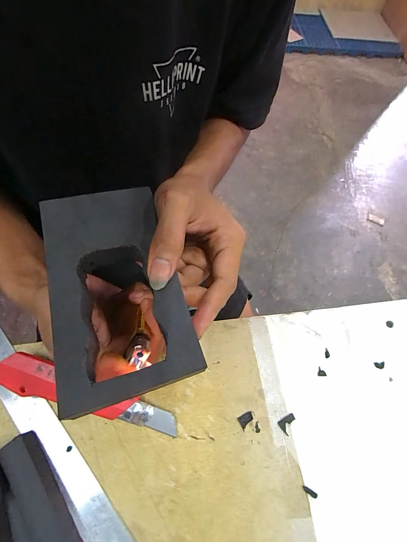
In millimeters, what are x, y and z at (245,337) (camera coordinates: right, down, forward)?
(45, 72, 270)

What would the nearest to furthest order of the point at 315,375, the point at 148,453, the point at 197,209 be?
the point at 197,209
the point at 148,453
the point at 315,375

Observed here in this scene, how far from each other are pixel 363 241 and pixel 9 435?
1.324 metres

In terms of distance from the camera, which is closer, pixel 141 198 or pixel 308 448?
pixel 141 198

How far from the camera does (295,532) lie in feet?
0.681

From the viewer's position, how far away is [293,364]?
264 mm

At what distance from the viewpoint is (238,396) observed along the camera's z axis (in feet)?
0.812

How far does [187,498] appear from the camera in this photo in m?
0.213

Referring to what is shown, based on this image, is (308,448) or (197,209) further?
(308,448)

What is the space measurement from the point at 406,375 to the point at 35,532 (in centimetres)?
36.5

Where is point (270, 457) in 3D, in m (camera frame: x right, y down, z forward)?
(0.062, 0.172, 0.229)

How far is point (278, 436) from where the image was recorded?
23.5 cm

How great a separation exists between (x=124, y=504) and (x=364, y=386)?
255mm

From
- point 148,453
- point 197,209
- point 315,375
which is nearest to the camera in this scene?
point 197,209

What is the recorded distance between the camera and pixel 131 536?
0.660 ft

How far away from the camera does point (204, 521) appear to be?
20.9 cm

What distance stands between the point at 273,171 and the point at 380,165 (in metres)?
0.657

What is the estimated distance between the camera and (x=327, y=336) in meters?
0.276

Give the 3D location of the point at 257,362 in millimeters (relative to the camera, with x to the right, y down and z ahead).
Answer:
(57, 97, 262)

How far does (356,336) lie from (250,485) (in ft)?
0.602

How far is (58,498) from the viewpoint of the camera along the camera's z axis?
8.07 inches

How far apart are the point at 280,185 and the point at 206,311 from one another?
1.306 metres

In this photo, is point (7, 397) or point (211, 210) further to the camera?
point (7, 397)
